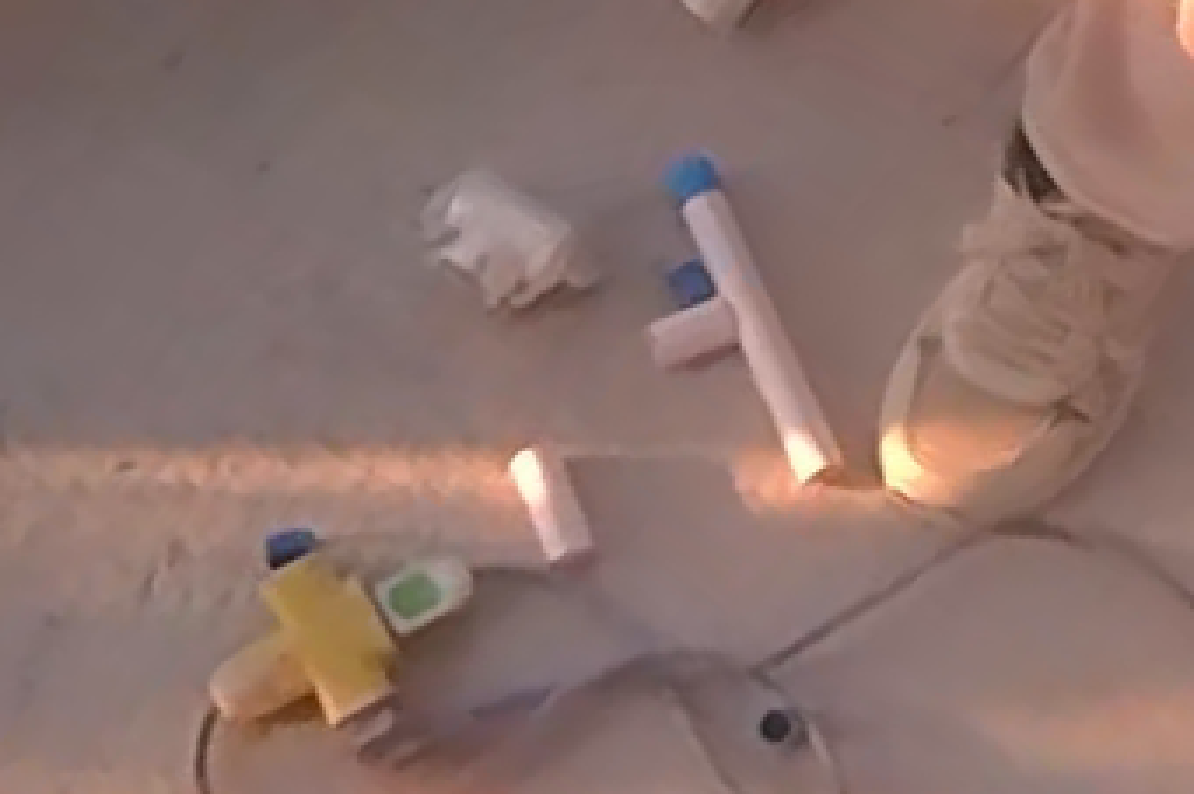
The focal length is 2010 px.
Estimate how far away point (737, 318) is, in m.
1.040
